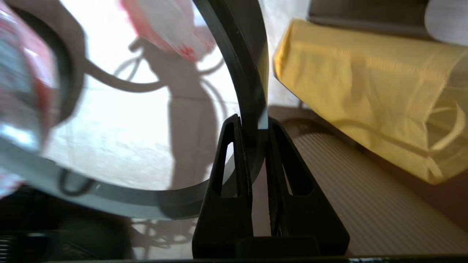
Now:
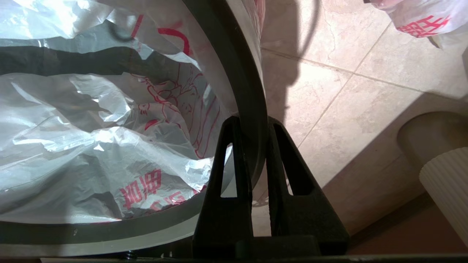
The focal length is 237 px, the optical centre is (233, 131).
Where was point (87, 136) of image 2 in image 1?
out of view
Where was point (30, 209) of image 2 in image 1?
out of view
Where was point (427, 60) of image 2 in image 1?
hidden
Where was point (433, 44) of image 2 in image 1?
hidden
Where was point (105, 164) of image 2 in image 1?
out of view
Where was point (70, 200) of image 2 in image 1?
out of view
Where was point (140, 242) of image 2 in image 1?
out of view
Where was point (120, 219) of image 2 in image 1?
out of view
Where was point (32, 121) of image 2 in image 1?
out of view
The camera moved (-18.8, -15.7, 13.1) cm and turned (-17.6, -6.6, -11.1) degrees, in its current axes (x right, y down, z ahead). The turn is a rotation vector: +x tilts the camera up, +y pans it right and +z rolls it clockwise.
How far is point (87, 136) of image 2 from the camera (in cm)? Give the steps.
Same point in image 1: out of view, so can't triangulate
Estimated depth: about 20.5 cm
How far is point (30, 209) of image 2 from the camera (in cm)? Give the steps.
Same point in image 1: out of view, so can't triangulate
Estimated depth: about 19.3 cm
